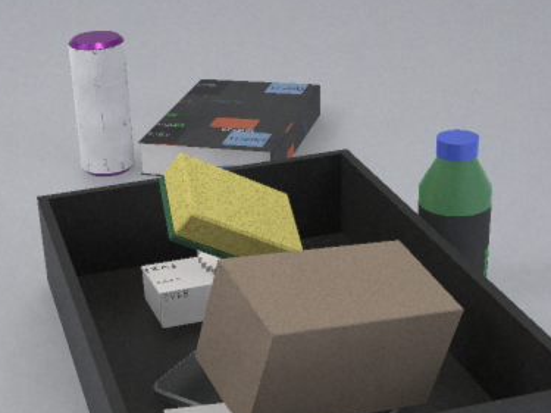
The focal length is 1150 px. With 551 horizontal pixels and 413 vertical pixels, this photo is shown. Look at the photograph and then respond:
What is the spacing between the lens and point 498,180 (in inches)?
42.78

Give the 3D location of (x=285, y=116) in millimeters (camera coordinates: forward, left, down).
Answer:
(1161, -10, -89)

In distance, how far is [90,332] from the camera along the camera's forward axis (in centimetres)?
70.0

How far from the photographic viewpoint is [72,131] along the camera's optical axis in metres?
1.242

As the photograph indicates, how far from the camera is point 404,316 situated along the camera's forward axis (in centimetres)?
66.9

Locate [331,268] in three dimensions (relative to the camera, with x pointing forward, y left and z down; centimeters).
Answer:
(69.5, -3.3, 3.7)

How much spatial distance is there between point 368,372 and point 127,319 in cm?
24.2

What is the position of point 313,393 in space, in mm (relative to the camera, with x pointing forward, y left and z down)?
(670, -22, 109)

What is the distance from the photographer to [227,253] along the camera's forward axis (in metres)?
0.822

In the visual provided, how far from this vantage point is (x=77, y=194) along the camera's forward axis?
2.942 feet

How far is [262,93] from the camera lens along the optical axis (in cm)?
123.0

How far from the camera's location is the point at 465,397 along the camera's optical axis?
757mm

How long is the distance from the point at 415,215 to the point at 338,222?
14.6cm

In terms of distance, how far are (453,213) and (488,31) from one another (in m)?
0.736

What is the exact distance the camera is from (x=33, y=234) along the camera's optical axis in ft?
3.303
